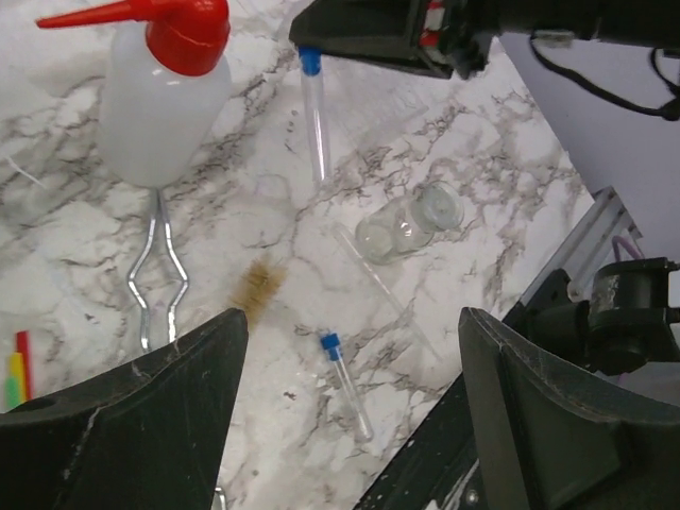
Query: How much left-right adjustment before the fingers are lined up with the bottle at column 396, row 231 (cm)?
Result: Something like 2.4 cm to the right.
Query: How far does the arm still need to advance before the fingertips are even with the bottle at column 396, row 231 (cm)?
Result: Estimated 16.1 cm.
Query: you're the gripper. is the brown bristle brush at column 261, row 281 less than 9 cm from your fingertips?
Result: No
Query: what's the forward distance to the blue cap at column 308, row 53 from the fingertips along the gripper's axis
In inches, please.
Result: It's 6.9 in.
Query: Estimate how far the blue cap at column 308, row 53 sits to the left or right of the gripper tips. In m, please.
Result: Looks like 0.030 m to the left.
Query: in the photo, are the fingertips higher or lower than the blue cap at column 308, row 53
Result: The fingertips are lower in the photo.
